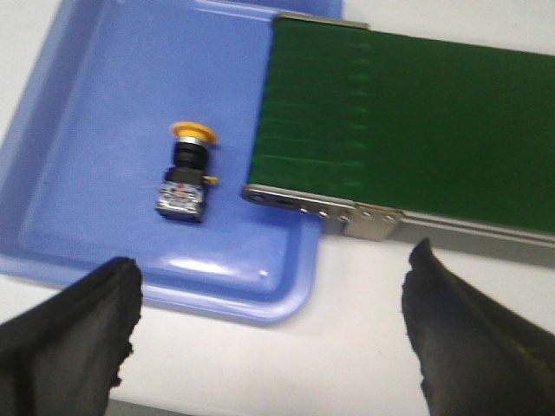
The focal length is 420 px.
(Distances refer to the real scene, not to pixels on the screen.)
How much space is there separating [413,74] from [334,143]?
0.09m

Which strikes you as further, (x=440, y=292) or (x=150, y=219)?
(x=150, y=219)

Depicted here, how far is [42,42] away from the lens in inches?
16.52

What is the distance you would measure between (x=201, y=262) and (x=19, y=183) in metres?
0.16

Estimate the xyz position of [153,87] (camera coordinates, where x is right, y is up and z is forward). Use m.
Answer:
(-0.119, 0.096, 0.404)

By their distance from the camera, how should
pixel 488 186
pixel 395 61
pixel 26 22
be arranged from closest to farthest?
1. pixel 488 186
2. pixel 395 61
3. pixel 26 22

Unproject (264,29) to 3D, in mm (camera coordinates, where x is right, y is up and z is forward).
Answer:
(-14, 160, 429)

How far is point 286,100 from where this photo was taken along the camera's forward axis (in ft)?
1.06

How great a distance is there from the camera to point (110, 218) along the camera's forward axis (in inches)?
14.06

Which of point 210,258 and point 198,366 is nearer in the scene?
point 198,366

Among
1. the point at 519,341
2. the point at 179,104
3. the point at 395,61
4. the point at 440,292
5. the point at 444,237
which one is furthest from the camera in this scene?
the point at 179,104

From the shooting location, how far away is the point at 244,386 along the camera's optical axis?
12.33 inches

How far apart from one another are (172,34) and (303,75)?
0.17 meters

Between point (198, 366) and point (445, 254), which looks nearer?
point (198, 366)

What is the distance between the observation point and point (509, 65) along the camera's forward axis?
1.100 ft

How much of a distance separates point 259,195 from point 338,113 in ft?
0.29

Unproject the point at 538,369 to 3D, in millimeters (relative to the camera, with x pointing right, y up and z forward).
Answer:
(39, -27, 64)

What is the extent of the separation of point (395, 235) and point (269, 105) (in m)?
0.15

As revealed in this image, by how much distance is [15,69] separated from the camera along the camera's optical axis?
0.41 meters

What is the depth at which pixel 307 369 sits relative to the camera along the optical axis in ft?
1.05

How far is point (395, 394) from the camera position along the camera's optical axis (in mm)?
316

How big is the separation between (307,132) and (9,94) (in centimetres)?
28.6

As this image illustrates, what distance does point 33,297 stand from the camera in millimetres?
331
